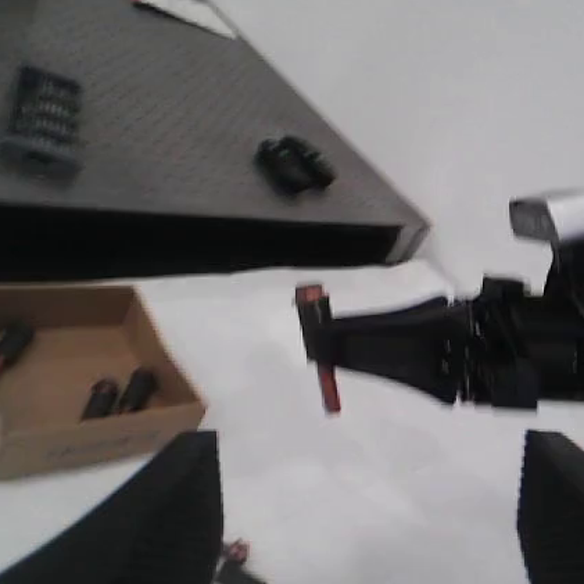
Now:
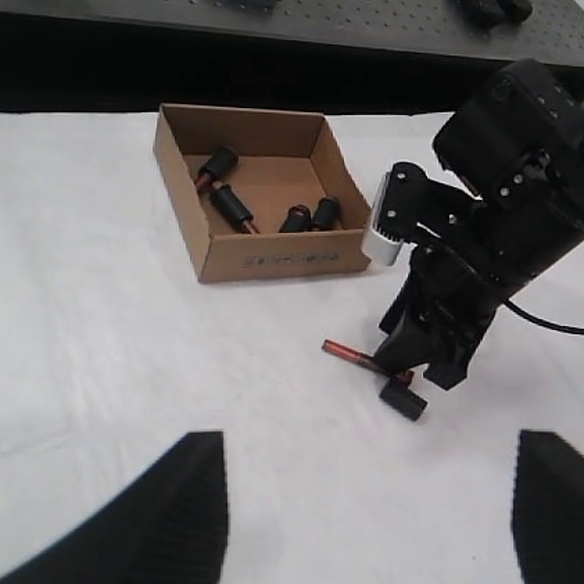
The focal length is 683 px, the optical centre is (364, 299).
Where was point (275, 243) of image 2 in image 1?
[83, 432]
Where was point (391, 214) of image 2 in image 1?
moved
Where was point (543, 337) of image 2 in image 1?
[372, 495]
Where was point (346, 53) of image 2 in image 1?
[157, 219]
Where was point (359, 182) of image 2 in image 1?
[178, 351]
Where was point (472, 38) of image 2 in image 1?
[283, 201]
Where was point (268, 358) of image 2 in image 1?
hidden
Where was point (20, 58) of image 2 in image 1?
out of view
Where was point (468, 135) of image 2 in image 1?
moved
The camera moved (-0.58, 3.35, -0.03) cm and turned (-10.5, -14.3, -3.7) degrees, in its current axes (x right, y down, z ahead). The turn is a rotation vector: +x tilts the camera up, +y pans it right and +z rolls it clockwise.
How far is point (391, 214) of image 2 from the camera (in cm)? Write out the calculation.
In image 1: it moved, so can't triangulate
Depth ≈ 40.7 cm
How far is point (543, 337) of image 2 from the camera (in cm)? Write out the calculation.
In image 1: (372, 495)
Lens distortion: small
With the camera's turn undone = (372, 495) rotated by (10.5, 14.3, 3.7) degrees = (535, 374)
Shift in y = 374 − 337 = 37 px
Pixels from centre = 374 − 299 = 75 px
Depth = (focal length × move down − pixels from centre × move ahead) ÷ shift = (683 × 3.35 − 75 × (-0.03)) ÷ 37 = (2288.05 − (-2.25)) ÷ 37 = 2290.3 ÷ 37 = 61.9 cm
